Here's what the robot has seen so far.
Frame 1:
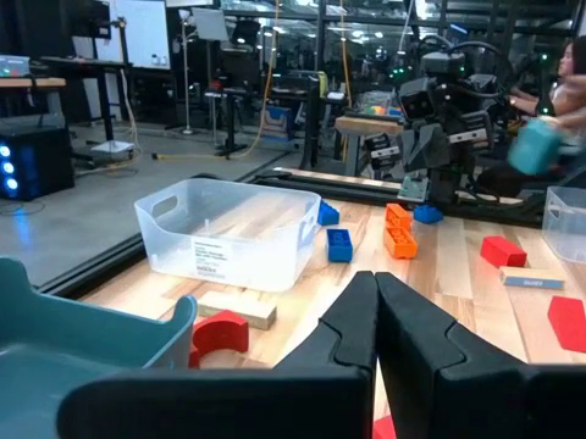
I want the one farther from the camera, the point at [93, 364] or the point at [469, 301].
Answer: The point at [469, 301].
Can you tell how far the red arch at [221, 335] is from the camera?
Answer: 0.340m.
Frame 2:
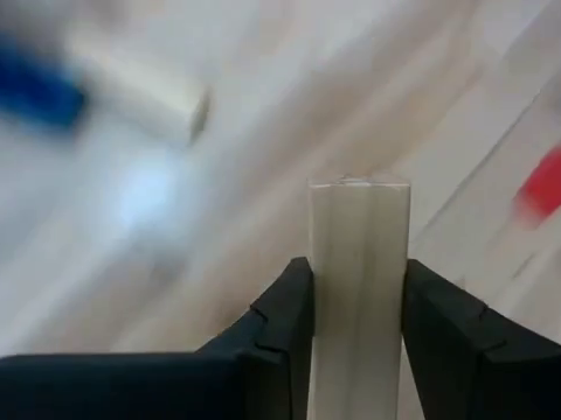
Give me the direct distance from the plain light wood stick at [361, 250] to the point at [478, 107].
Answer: 0.235m.
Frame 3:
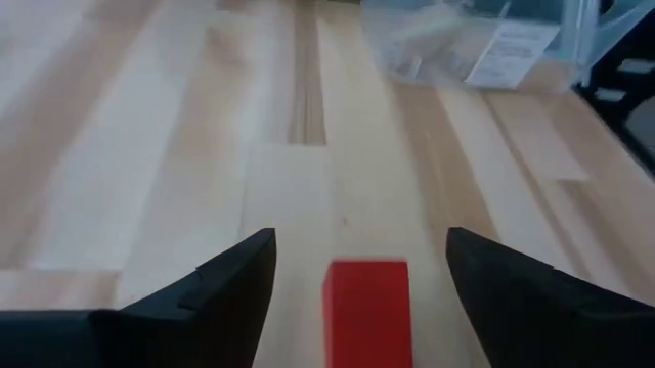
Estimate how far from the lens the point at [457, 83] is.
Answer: 0.273m.
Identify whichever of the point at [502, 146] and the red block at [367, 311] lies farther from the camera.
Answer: The point at [502, 146].
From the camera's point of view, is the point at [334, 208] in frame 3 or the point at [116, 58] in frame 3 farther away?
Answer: The point at [116, 58] in frame 3.
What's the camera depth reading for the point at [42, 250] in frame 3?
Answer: 0.137m.
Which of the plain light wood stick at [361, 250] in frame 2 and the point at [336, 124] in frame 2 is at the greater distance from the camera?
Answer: The point at [336, 124] in frame 2.
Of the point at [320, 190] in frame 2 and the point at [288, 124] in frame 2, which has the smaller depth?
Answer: The point at [320, 190] in frame 2.
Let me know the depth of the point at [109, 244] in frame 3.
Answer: 0.144m.
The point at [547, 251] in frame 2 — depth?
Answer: 0.267m.
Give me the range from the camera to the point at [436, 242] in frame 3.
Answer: 0.173m.
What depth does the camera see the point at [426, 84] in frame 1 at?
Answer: 0.517m.
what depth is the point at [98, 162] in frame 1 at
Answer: 3.516m.
